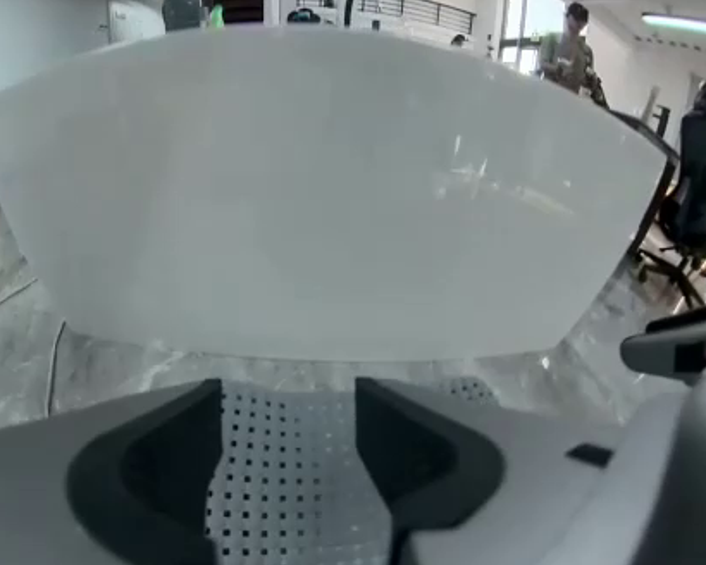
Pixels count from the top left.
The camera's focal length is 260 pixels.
The camera is separated from the surface at (360, 350) by five hundred seventy-two millimetres.
From the lens, the surface at (307, 92) is about two hundred fifty-four millimetres away.
The camera is separated from the surface at (133, 97) by two hundred five millimetres.
Measured from the camera, the surface at (481, 111) is two hundred ninety-nine millimetres away.
Looking through the camera, the surface at (121, 283) is about three hundred eighty-one millimetres away.
Of the surface at (162, 353) and the surface at (54, 207), the shallower in depth is the surface at (54, 207).
